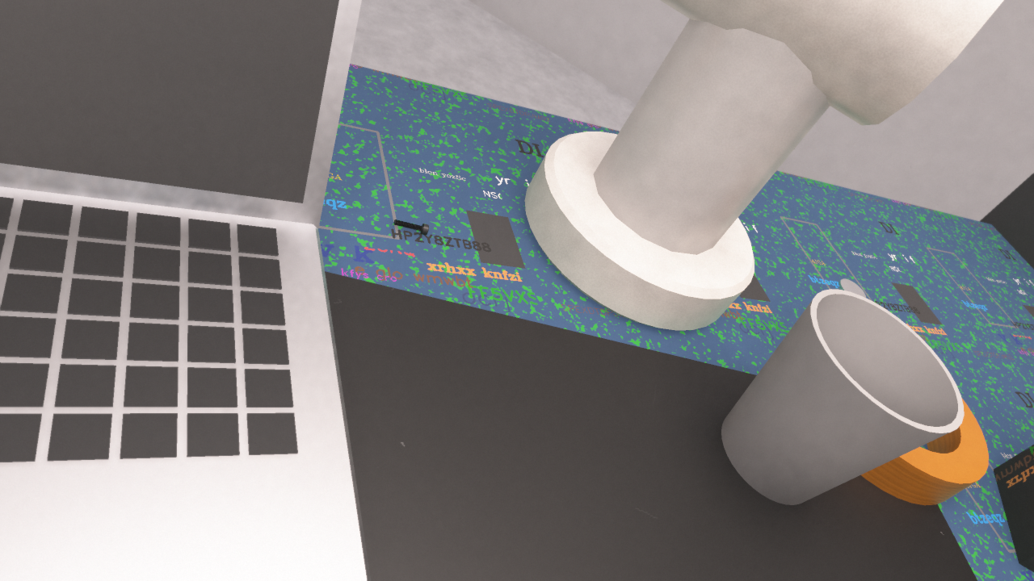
> Tell me the distance from the camera to the cup near (826, 412). In m, please. Answer in JSON.
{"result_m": 0.307}
> Along the optical axis, what's the offset from point (934, 57) to the bolt near (413, 226) (m)? Answer in JSON.
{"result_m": 0.079}
> how far away is point (673, 280) from the camera in this shot
In m, please. Answer in JSON.
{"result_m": 0.384}
> Point (978, 201) or point (84, 315): which one is nearer the camera? Answer in JSON.
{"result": "point (84, 315)"}
